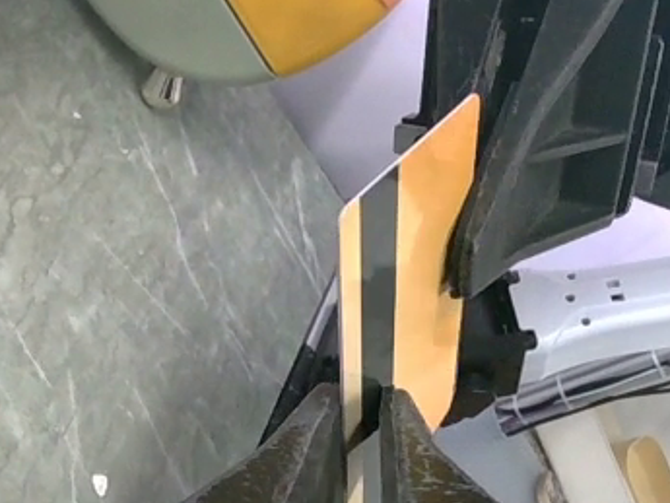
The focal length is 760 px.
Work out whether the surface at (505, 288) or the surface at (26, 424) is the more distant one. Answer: surface at (505, 288)
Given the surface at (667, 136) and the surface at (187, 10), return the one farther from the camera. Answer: surface at (187, 10)
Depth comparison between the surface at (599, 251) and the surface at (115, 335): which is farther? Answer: surface at (599, 251)
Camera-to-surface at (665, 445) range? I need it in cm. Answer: 102
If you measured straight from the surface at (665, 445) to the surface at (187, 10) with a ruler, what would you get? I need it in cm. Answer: 88
